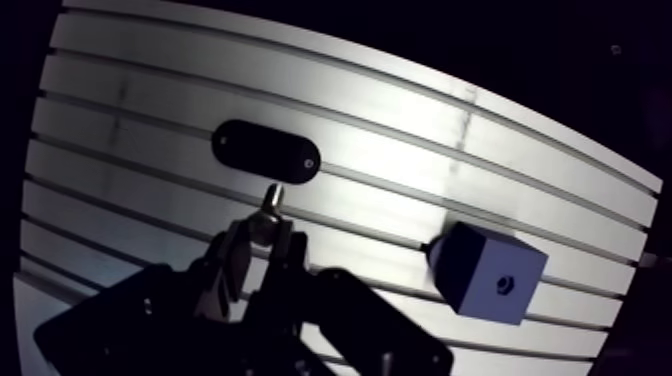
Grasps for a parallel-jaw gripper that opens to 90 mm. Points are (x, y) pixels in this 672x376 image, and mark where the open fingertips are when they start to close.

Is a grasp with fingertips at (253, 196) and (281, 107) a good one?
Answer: Yes

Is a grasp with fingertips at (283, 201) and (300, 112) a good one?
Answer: Yes

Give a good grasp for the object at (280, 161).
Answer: [[256, 187], [276, 116]]

